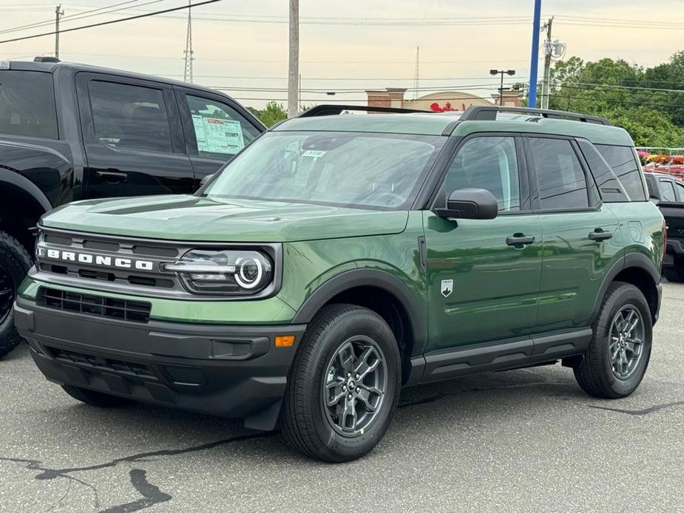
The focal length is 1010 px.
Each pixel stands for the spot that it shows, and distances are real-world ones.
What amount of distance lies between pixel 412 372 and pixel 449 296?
47 cm

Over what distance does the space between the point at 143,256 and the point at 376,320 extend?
1.23m

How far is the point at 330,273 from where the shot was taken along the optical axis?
494 cm

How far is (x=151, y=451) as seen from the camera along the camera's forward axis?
203 inches

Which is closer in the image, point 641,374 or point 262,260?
point 262,260

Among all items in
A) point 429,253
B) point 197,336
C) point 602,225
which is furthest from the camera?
point 602,225

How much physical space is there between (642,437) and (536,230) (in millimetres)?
1378

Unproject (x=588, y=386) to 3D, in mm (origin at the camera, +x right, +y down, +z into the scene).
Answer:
(1685, 885, 6906)

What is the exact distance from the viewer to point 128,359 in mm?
4754

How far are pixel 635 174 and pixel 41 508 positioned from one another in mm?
5042

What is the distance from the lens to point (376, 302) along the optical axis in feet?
17.9

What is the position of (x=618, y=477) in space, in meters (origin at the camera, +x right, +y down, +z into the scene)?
(1.39, 1.12, 5.11)

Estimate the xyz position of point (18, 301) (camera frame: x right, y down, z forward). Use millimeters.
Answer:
(-1707, 240, 5336)

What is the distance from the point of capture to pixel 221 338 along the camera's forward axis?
4.61 metres

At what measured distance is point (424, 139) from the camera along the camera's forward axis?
5.99 metres

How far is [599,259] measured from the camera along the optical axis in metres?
6.70

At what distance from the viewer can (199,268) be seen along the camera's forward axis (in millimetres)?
4676

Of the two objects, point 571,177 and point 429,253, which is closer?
point 429,253

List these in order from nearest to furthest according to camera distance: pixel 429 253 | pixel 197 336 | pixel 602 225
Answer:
pixel 197 336, pixel 429 253, pixel 602 225

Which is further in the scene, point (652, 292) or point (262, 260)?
point (652, 292)

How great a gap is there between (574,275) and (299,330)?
8.08 ft

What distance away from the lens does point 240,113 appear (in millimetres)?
9000

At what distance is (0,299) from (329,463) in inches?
128
